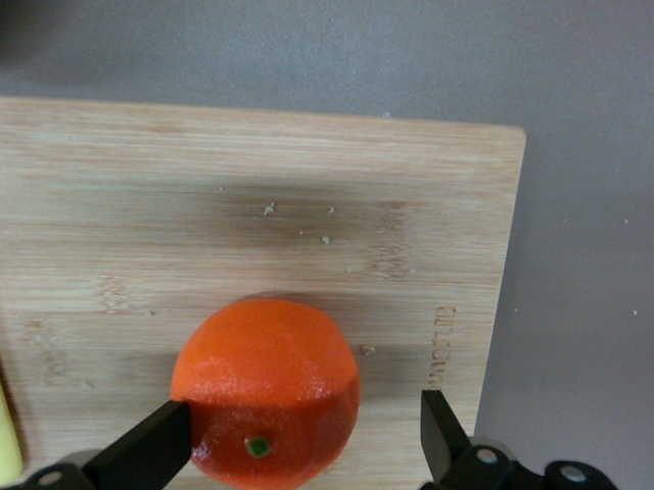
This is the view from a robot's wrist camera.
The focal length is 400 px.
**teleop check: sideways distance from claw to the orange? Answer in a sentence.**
Seen from the wrist camera, the orange is offset from the fingertips by 1.1 centimetres left.

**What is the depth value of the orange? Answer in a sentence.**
Along the camera's viewing axis, the orange is 13.7 centimetres out.

